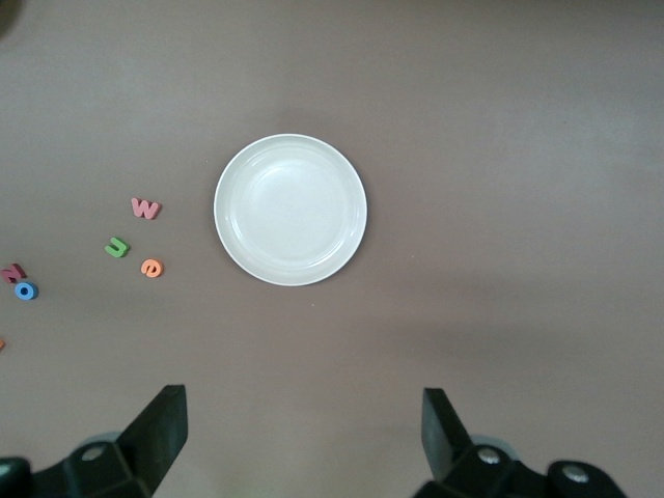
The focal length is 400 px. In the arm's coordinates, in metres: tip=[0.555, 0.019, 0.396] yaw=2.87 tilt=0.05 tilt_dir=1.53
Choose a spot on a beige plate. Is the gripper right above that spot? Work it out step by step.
Beige plate: at (291, 210)
Where the gripper would land: (320, 247)
Error right in the picture ≈ -0.039 m
Error up in the picture ≈ 0.051 m
Picture right, in the arm's axes = (cos(yaw), sin(yaw)) = (cos(2.87), sin(2.87)) = (-0.963, 0.268)
Picture up, in the arm's axes = (-sin(yaw), cos(yaw)) = (-0.268, -0.963)
Move = error right × picture right + error up × picture up = -0.039 × (-0.963, 0.268) + 0.051 × (-0.268, -0.963) = (0.024, -0.060) m
Target = tip + move = (0.555, 0.019) + (0.024, -0.060) = (0.579, -0.041) m
Length of the move = √(0.024² + (-0.060)²) = 0.065 m
Lined up (within 0.02 m)? 0.065 ≥ 0.02, so no
